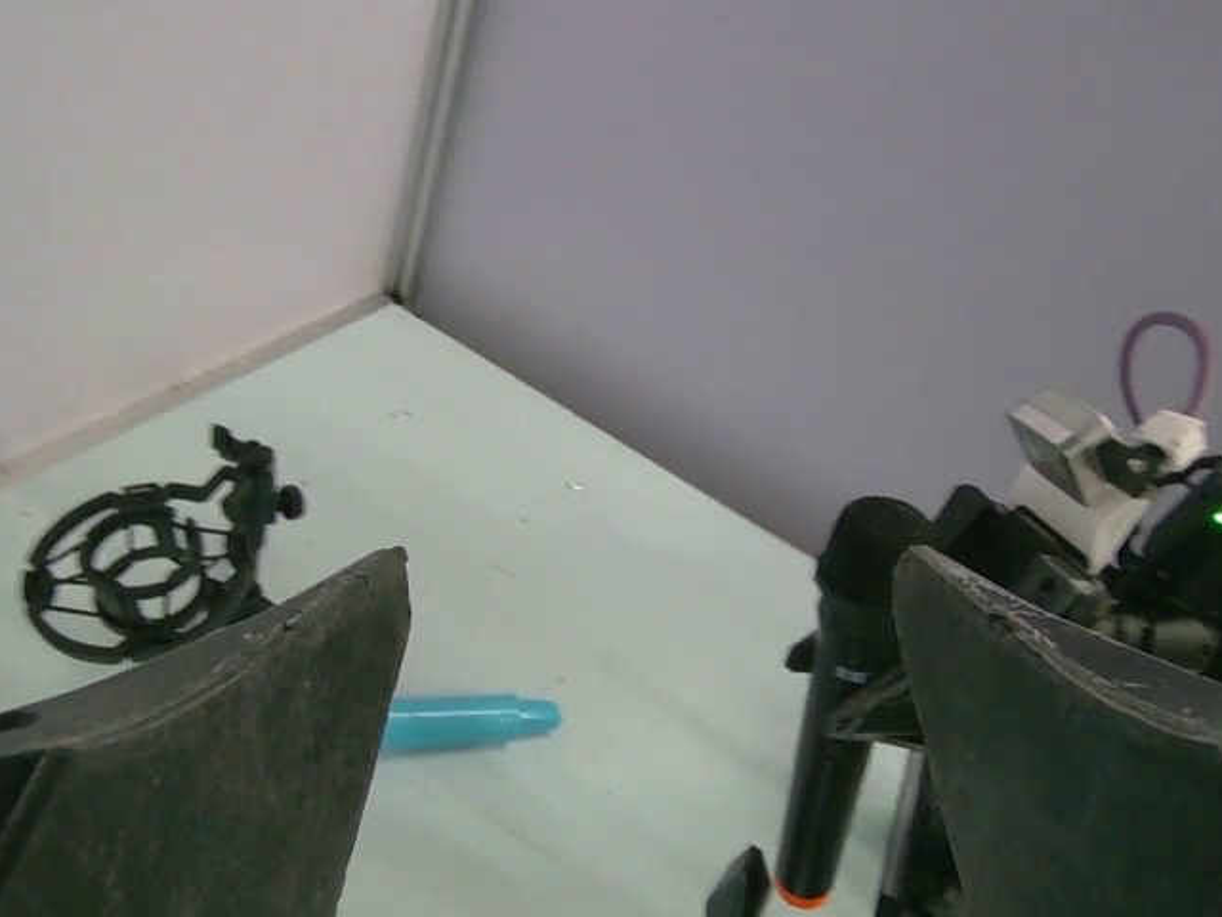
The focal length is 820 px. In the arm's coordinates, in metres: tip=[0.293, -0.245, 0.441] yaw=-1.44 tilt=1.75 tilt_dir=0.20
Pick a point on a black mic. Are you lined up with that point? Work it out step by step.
Black mic: at (852, 648)
Spot straight below the gripper: below the image
Error right in the image ~ 0.137 m
Error up in the image ~ 0.117 m
Image right, in the arm's axes = (cos(yaw), sin(yaw)) = (cos(-1.44), sin(-1.44)) = (0.130, -0.991)
Image up, in the arm's axes = (-sin(yaw), cos(yaw)) = (0.991, 0.130)
Move = error right * image right + error up * image up = 0.137 * (0.130, -0.991) + 0.117 * (0.991, 0.130) = (0.134, -0.121) m
Target = tip + move = (0.293, -0.245) + (0.134, -0.121) = (0.427, -0.366) m
Distance to move = sqrt(0.134**2 + (-0.121)**2) = 0.181 m
Lined up (within 0.02 m)? 0.181 >= 0.02, so no
